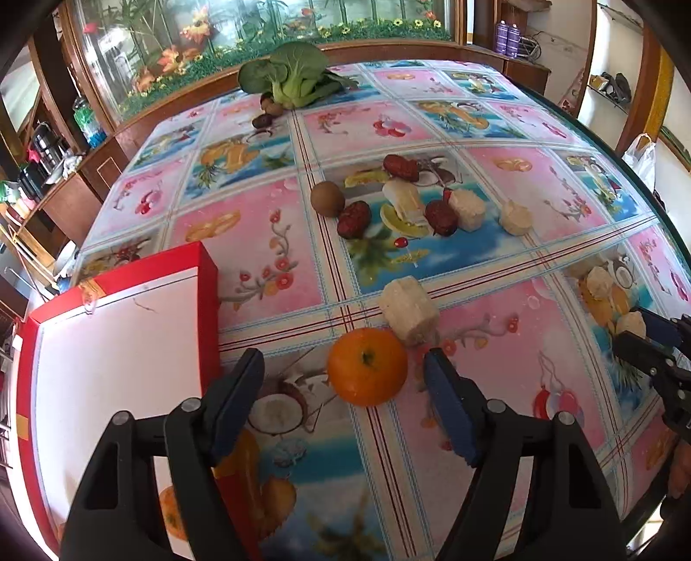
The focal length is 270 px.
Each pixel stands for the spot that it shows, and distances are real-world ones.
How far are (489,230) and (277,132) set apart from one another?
247 mm

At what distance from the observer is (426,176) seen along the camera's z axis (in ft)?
0.64

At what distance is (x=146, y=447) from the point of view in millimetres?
55

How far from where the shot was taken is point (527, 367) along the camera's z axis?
0.11m

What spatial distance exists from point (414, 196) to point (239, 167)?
0.560 ft

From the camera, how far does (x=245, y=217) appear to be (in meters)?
0.19

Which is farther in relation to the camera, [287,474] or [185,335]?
[185,335]

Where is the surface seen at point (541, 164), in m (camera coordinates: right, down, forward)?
(0.210, -0.127, 0.201)

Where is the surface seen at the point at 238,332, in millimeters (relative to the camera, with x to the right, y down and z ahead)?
(-59, 28, 141)

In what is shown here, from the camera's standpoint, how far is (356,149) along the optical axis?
0.22 meters

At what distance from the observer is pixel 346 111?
27.6 centimetres

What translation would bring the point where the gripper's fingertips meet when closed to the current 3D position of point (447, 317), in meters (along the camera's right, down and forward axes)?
(0.056, -0.017, 0.003)

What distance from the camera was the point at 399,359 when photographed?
0.337 feet

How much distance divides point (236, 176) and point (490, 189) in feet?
0.74

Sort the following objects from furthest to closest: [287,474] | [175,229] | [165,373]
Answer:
[175,229] > [165,373] > [287,474]

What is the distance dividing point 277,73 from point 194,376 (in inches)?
13.66

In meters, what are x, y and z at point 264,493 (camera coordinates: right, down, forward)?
(-0.038, 0.100, 0.094)

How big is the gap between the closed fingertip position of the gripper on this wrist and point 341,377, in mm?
30

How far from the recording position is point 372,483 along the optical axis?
0.09m

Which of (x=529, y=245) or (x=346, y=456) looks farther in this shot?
(x=529, y=245)

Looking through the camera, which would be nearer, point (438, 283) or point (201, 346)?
point (201, 346)

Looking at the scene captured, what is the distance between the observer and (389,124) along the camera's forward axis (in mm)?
246

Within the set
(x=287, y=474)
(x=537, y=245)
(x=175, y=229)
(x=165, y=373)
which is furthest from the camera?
(x=175, y=229)

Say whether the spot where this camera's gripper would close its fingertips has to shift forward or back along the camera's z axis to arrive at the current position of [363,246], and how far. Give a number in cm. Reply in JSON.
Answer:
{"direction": "forward", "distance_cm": 3.3}

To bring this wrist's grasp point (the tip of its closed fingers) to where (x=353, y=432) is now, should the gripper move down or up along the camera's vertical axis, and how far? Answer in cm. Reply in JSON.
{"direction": "down", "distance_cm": 3.3}

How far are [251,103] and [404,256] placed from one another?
38.4cm

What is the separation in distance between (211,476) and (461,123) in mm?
352
